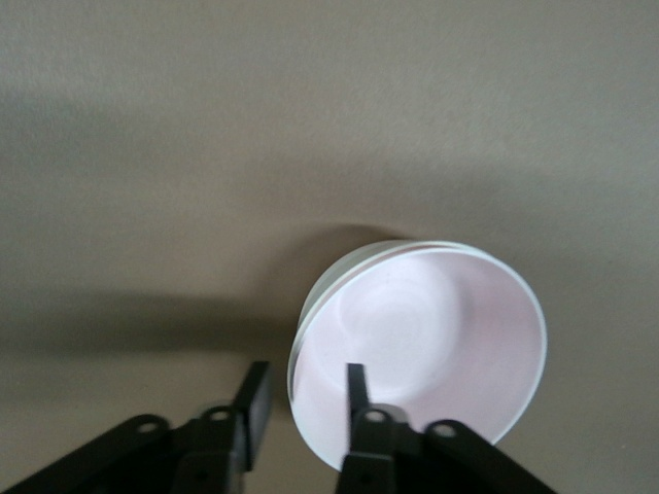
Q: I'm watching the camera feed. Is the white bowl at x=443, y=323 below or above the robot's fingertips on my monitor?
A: Above
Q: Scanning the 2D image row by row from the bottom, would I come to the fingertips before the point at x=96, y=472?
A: No
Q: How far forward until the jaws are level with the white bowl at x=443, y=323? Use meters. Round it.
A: Roughly 0.05 meters
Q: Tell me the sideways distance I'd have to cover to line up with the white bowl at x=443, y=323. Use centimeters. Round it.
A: Right by 7 centimeters
